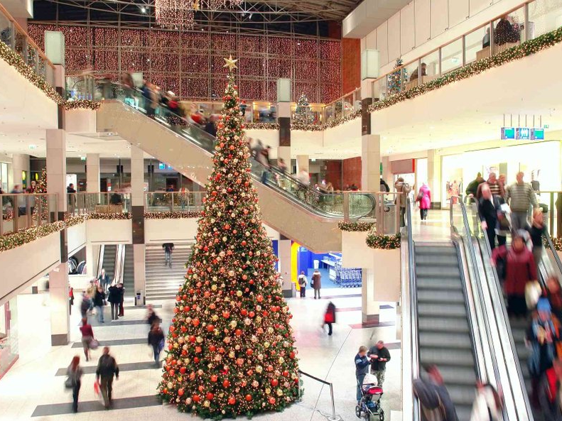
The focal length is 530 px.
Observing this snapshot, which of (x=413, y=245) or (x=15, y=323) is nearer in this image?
(x=413, y=245)

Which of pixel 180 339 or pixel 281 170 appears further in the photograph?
pixel 281 170

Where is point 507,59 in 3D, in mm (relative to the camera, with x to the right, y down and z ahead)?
(4300, -2871, 9993)

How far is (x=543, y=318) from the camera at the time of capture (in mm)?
6739

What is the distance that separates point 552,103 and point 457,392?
6.70 metres

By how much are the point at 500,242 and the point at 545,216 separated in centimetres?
107

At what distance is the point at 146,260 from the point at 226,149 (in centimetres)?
1677

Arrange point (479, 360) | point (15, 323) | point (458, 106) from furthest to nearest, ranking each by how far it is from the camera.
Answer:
point (15, 323)
point (458, 106)
point (479, 360)

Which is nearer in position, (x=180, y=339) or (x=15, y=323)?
(x=180, y=339)

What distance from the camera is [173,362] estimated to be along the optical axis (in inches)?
400

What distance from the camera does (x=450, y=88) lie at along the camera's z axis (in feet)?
39.9

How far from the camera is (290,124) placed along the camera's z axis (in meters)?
22.0

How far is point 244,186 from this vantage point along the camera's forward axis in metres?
10.3

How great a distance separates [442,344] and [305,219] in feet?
24.6

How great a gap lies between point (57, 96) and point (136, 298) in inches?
393

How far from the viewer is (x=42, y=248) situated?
12.5 m

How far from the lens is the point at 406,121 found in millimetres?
14442

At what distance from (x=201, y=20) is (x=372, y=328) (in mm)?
20354

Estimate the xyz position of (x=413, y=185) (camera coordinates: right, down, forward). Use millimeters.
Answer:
(6529, -1222, 25900)

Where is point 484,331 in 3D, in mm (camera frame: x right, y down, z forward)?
(2987, 1776, 7744)

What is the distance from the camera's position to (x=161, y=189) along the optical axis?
35058 mm

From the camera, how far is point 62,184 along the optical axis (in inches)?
626

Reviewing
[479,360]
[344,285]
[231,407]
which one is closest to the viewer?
[479,360]
